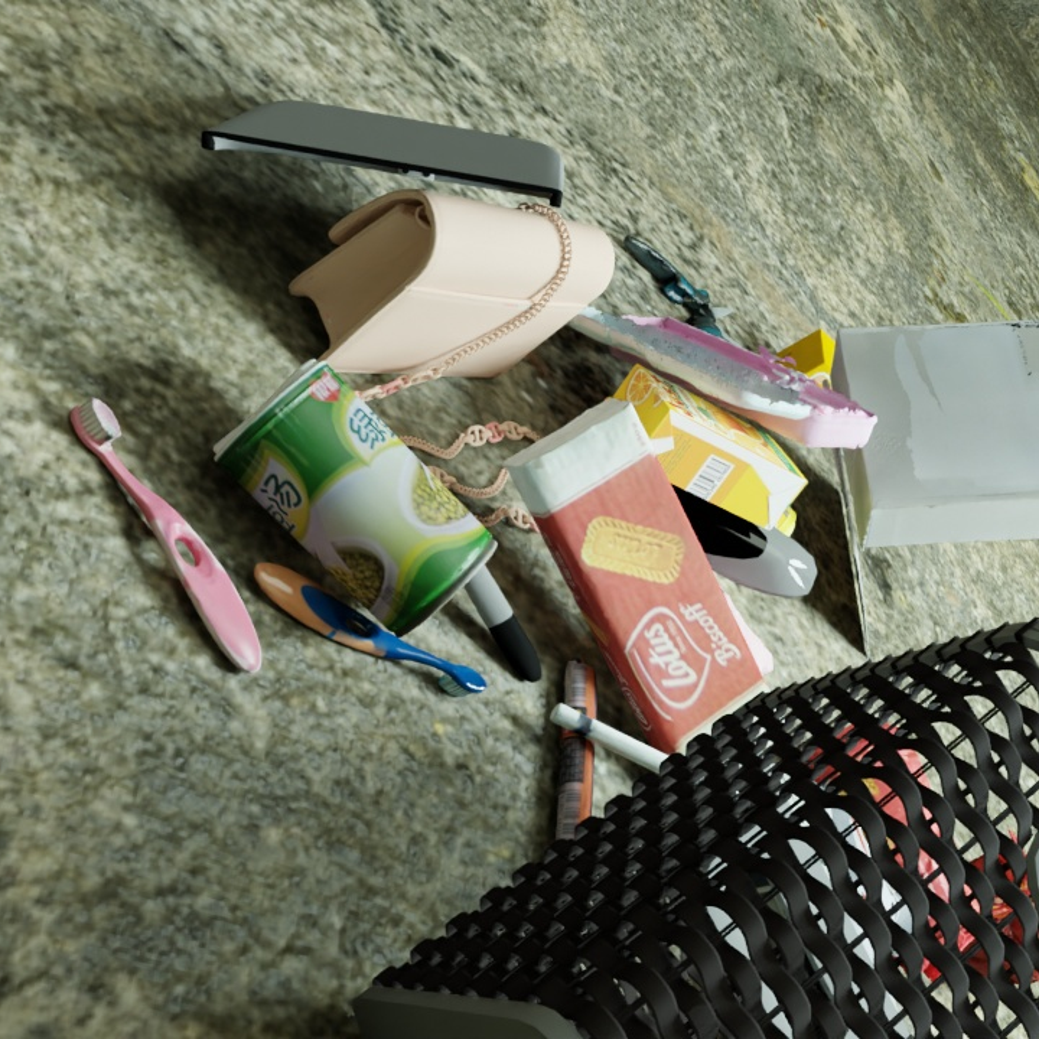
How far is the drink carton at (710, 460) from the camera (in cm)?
80.8
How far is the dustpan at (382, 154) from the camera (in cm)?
72.8
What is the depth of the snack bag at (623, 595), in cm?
74.6
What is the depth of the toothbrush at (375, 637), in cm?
63.6
